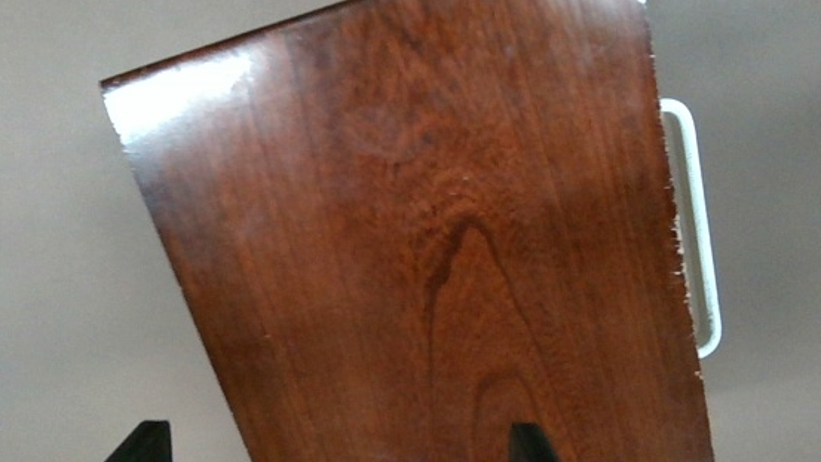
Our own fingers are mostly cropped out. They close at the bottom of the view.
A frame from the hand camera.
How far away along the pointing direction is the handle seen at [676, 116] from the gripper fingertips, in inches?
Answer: about 6.6 in
